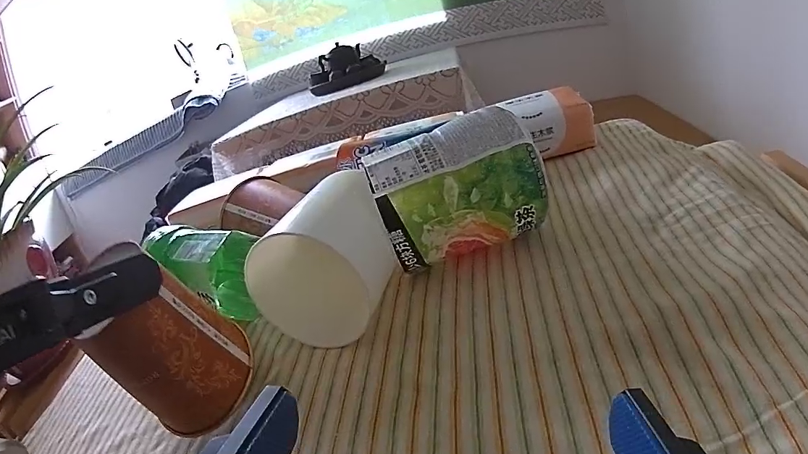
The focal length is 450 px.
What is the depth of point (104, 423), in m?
0.219
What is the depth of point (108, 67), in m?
1.991
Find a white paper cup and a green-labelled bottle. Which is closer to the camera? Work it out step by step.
White paper cup: pixel (318, 275), depth ~ 21.5 cm
Green-labelled bottle: pixel (205, 262), depth ~ 25.1 cm
Compare the depths: 21.5 < 25.1
Answer: white paper cup
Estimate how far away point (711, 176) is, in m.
0.296
